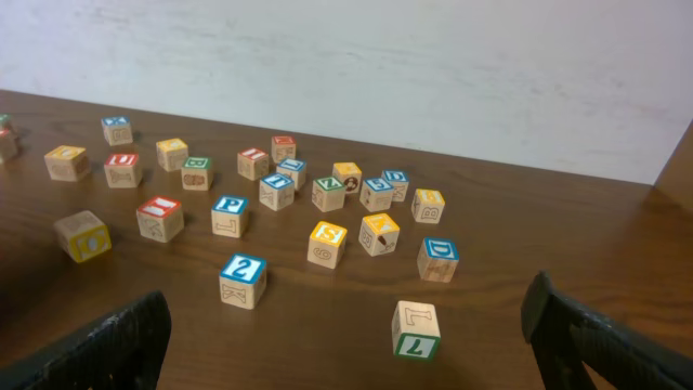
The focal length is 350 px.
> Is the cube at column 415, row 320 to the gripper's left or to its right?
Right.
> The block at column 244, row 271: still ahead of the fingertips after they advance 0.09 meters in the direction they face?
Yes.
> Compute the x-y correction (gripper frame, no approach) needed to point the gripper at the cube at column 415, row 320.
0.054 meters to the right, then 0.128 meters down.
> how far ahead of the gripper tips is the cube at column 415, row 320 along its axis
0.132 meters.
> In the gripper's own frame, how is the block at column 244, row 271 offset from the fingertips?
0.081 meters to the left, then 0.104 meters down, then 0.159 meters forward.
